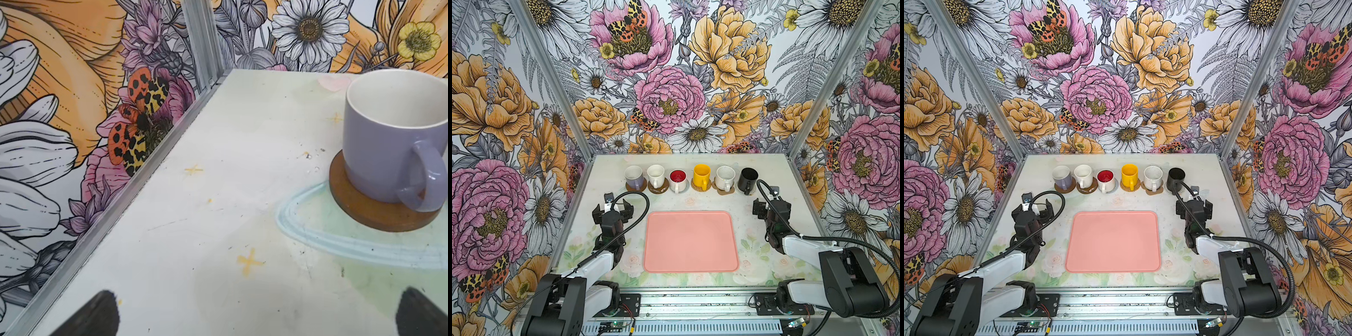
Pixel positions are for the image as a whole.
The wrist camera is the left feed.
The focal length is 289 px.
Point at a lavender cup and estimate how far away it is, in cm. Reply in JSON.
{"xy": [391, 145], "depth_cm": 22.1}
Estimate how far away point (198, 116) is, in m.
0.440
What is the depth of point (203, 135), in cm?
39.8
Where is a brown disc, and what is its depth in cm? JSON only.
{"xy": [360, 214], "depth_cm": 26.4}
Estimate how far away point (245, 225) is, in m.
0.283
